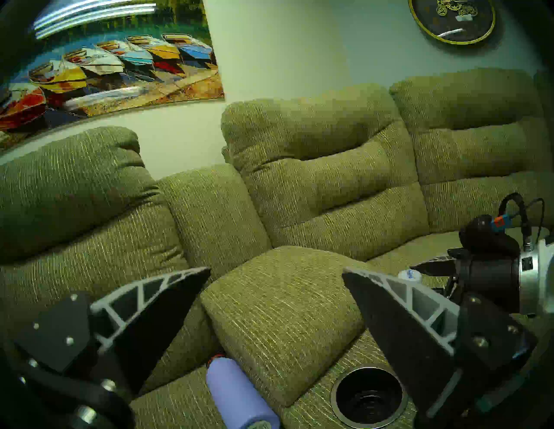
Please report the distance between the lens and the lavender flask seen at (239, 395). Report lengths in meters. Somewhere near 0.286 m.
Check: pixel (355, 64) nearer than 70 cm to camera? no
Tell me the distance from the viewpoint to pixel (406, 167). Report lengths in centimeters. Somewhere near 76.3 cm.
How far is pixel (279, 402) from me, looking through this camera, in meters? The camera is 0.268 m from pixel (279, 402).
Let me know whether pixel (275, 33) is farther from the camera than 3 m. no
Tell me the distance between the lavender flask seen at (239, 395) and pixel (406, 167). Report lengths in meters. Around 0.864 m, point to point.
